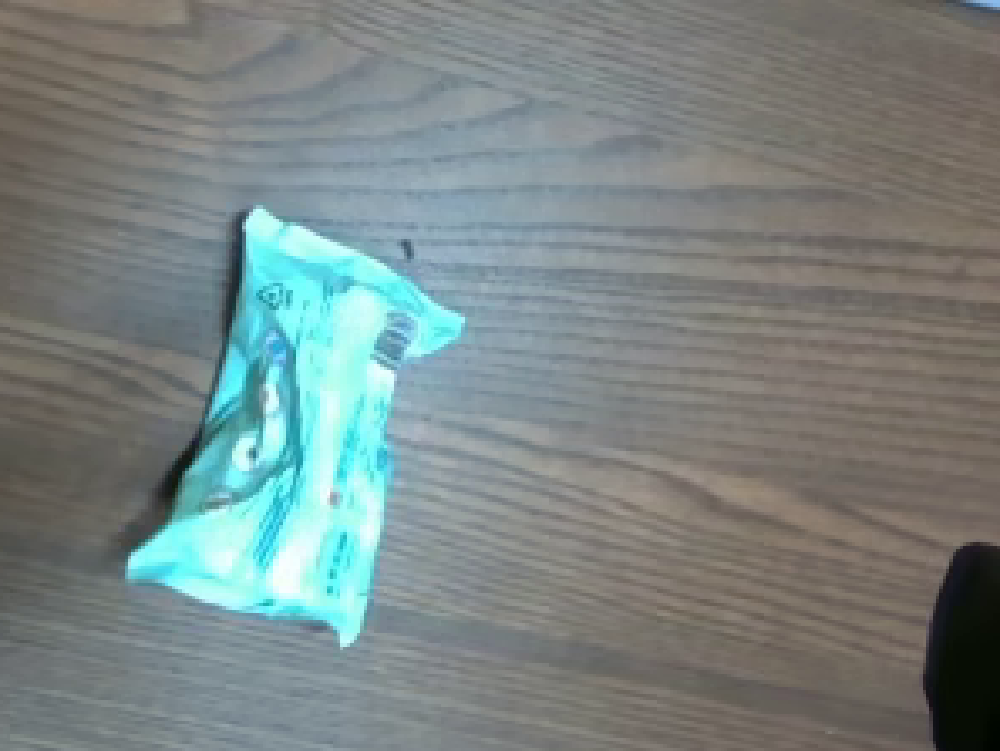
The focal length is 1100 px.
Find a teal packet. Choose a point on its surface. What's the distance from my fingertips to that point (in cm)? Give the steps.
Where the fingertips would meet: at (330, 606), depth ≈ 9.5 cm
Teal packet: at (260, 550), depth ≈ 34.8 cm
Forward = object depth - fingertip depth = 34.8 - 9.5 = 25.3 cm
Right of the fingertips ≈ -2.5 cm
Down from the fingertips ≈ 7.2 cm
Total distance = √(forward² + right² + down²) = √(25.3² + (-2.5)² + 7.2²) = 26.4 cm
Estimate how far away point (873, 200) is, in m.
0.435
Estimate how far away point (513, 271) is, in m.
0.405
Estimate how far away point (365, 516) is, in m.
0.360
